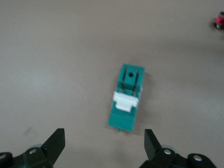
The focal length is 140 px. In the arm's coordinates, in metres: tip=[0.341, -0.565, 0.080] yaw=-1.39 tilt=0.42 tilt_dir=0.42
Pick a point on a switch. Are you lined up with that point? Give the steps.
Switch: at (126, 99)
Going straight down, the gripper lands at: (112, 134)
Error right in the image ≈ 0.028 m
Error up in the image ≈ 0.052 m
Image right, in the arm's axes = (cos(yaw), sin(yaw)) = (cos(-1.39), sin(-1.39)) = (0.180, -0.984)
Image up, in the arm's axes = (-sin(yaw), cos(yaw)) = (0.984, 0.180)
Move = error right × image right + error up × image up = 0.028 × (0.180, -0.984) + 0.052 × (0.984, 0.180) = (0.056, -0.018) m
New position = tip + move = (0.341, -0.565) + (0.056, -0.018) = (0.397, -0.583) m
Length of the move = √(0.056² + (-0.018)²) = 0.059 m
Lined up (within 0.02 m)? 0.059 ≥ 0.02, so no
